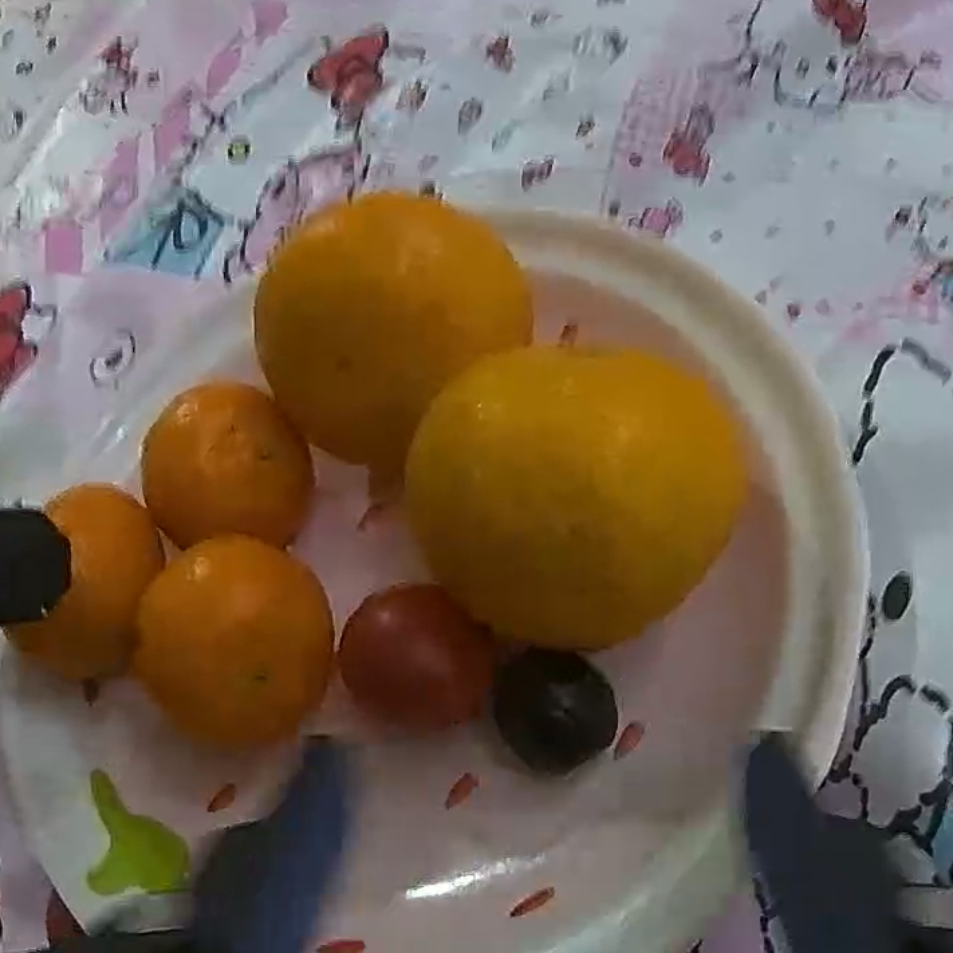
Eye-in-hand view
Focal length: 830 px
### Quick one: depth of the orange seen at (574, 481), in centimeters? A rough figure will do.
13cm

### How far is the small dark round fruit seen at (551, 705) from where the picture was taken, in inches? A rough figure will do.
6in

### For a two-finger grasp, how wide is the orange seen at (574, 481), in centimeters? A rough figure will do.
6cm

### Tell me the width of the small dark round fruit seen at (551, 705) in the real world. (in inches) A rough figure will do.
1in

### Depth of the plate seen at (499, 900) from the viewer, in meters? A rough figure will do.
0.15m

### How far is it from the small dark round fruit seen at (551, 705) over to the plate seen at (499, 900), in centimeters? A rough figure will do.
4cm

